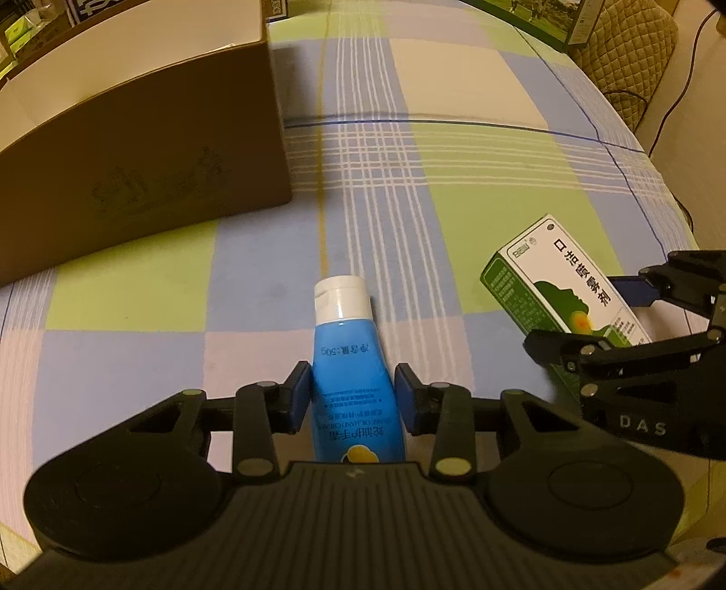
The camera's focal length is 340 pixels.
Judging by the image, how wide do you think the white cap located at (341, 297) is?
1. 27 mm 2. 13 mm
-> 1
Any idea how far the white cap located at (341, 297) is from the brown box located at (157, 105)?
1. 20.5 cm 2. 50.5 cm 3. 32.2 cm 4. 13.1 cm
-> 4
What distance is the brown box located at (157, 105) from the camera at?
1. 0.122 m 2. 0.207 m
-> 1
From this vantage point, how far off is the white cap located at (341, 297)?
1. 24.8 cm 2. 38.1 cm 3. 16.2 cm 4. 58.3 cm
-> 3
